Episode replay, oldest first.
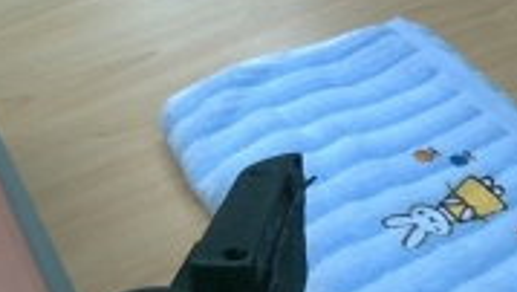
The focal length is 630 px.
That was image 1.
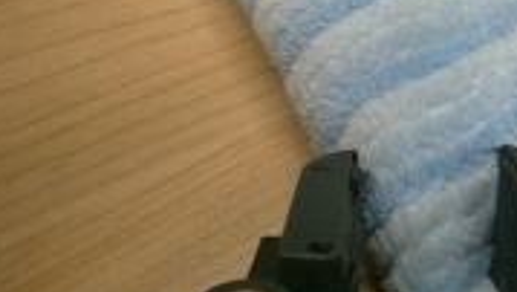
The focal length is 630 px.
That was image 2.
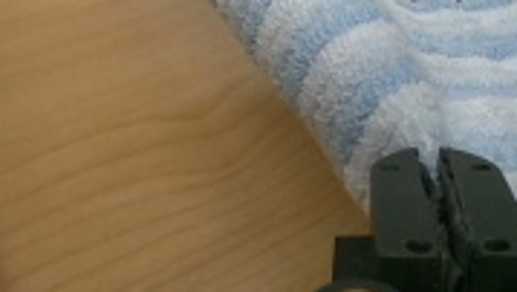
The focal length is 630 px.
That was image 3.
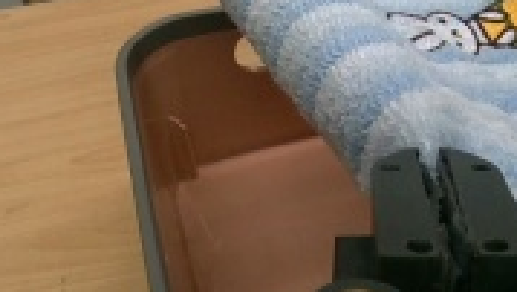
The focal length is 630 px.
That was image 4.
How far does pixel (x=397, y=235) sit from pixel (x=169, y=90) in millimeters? Approximately 245 mm
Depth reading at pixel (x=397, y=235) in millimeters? Approximately 82 mm
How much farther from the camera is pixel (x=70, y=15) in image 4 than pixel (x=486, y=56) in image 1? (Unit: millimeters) 128 mm
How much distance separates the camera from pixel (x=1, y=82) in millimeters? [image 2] Approximately 142 mm
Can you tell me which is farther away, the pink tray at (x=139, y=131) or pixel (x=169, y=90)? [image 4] Pixel (x=169, y=90)
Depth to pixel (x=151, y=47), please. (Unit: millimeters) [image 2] Approximately 144 mm
